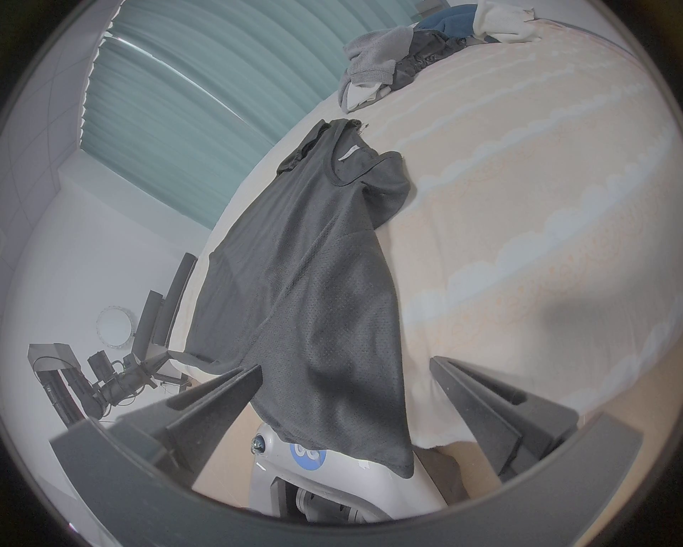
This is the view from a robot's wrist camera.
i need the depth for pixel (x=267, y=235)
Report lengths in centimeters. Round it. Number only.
27
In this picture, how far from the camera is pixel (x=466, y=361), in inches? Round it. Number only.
3
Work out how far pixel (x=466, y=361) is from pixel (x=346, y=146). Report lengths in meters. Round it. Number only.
0.27
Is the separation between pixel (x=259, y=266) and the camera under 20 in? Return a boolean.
True
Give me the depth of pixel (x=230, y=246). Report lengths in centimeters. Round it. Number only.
42
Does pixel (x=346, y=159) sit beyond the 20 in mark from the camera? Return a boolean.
False
